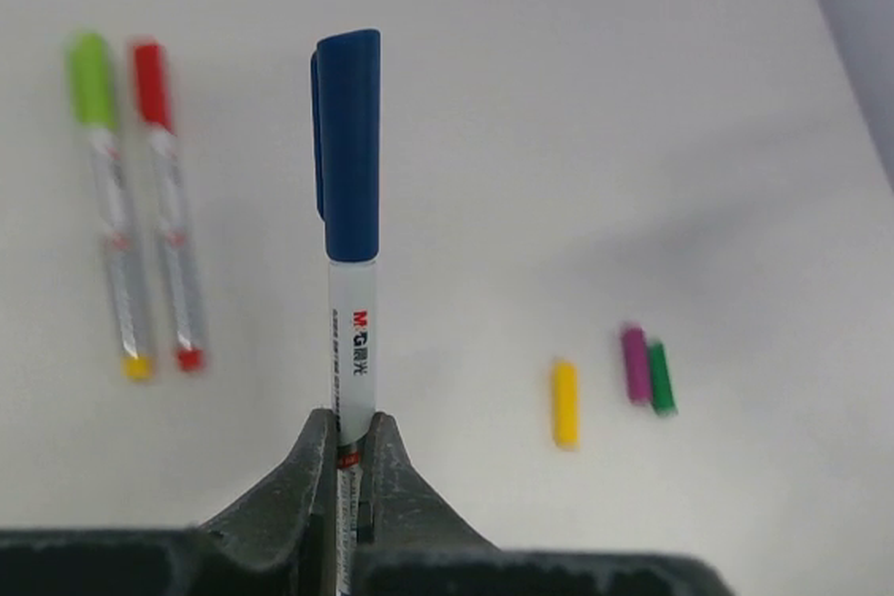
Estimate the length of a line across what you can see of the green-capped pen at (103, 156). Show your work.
Actual size ~ 14.1 cm
Opposite edges: (84, 32), (137, 379)
Size in the image = sqrt((137 - 84)**2 + (379 - 32)**2) = 351 px
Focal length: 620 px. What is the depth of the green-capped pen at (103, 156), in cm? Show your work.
Distance from the camera = focal length * actual size / size in the image = 620 * 14.1 / 351 = 24.9 cm
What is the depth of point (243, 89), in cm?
27.9
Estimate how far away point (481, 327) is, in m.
0.308
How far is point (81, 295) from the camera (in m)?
0.230
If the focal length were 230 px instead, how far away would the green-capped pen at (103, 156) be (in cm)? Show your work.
Distance from the camera = focal length * actual size / size in the image = 230 * 14.1 / 351 = 9.2 cm
